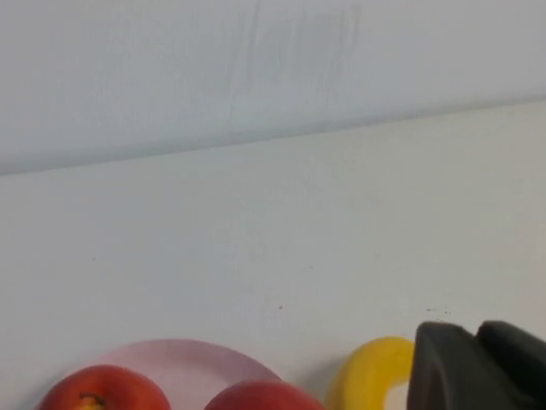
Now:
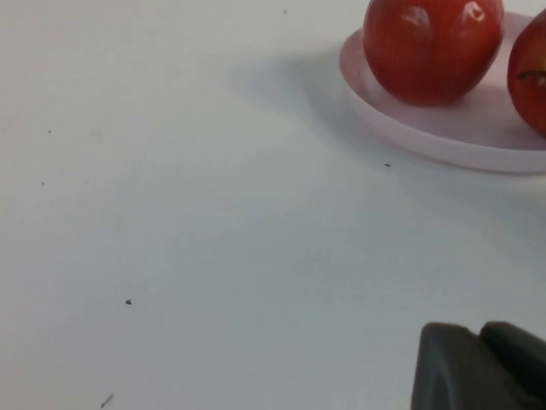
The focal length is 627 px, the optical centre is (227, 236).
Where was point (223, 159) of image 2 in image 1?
out of view
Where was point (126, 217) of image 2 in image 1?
out of view
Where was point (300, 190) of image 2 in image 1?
out of view
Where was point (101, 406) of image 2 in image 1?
out of view
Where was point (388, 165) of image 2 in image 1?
out of view
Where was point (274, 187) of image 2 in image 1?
out of view
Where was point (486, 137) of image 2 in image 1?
out of view
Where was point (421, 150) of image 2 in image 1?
out of view
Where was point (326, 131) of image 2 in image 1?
out of view
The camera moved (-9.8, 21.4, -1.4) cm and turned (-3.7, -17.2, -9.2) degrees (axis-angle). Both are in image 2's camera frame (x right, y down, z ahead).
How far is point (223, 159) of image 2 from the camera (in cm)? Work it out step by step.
Match in image 1: out of view, so can't triangulate
Estimated depth ≈ 36.4 cm
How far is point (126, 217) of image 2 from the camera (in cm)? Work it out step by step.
Match in image 1: out of view, so can't triangulate
Estimated depth ≈ 32.8 cm
